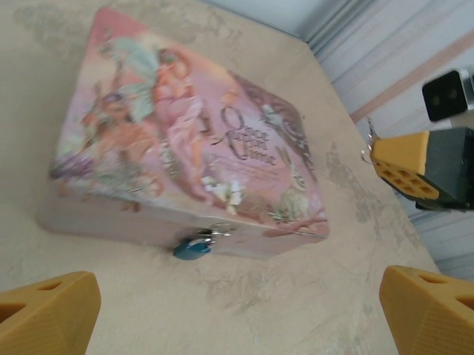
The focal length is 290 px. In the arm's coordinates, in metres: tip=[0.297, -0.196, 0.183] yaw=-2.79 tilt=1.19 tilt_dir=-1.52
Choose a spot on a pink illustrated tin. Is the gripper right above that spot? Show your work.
Pink illustrated tin: at (175, 147)
Spot straight below the gripper: (92, 336)
Error right in the picture ≈ 0.004 m
Error up in the picture ≈ 0.120 m
Picture right, in the arm's axes = (cos(yaw), sin(yaw)) = (cos(-2.79), sin(-2.79)) = (-0.939, -0.344)
Picture up, in the arm's axes = (-sin(yaw), cos(yaw)) = (0.344, -0.939)
Move = error right × picture right + error up × picture up = 0.004 × (-0.939, -0.344) + 0.120 × (0.344, -0.939) = (0.038, -0.114) m
New position = tip + move = (0.297, -0.196) + (0.038, -0.114) = (0.335, -0.310) m
Length of the move = √(0.038² + (-0.114)²) = 0.120 m
Lined up (within 0.02 m)? 0.120 ≥ 0.02, so no
